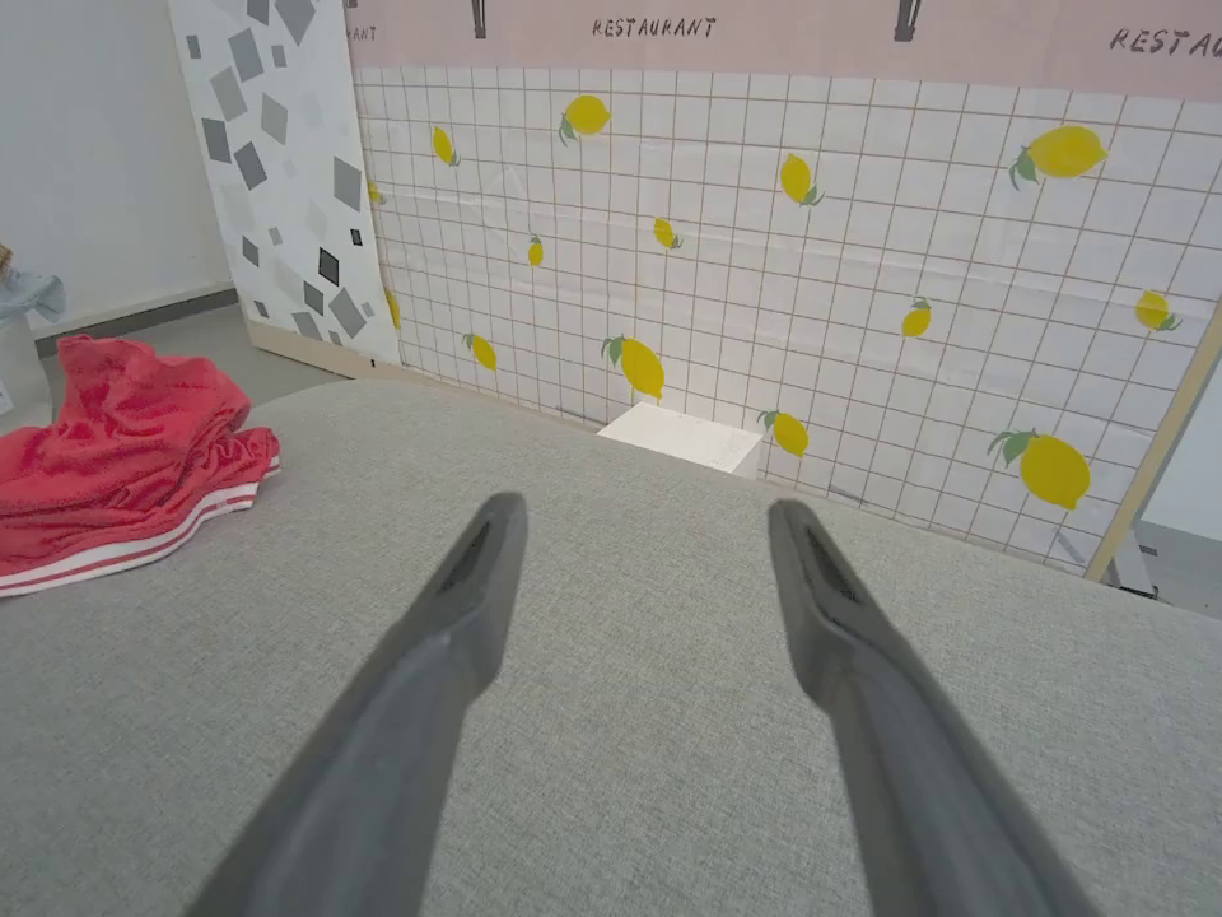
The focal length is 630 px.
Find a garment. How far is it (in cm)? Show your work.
Location: (102, 471)
Edge pixels: (14, 596), (209, 362)
Size in pixels = sqrt((209 - 14)^2 + (596 - 362)^2) = 305 px
Actual size: about 15.8 cm
Depth = focal length * actual size / size in pixels = 630 * 15.8 / 305 = 32.6 cm
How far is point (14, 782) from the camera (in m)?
0.23
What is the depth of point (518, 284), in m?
1.09
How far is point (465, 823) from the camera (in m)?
0.22
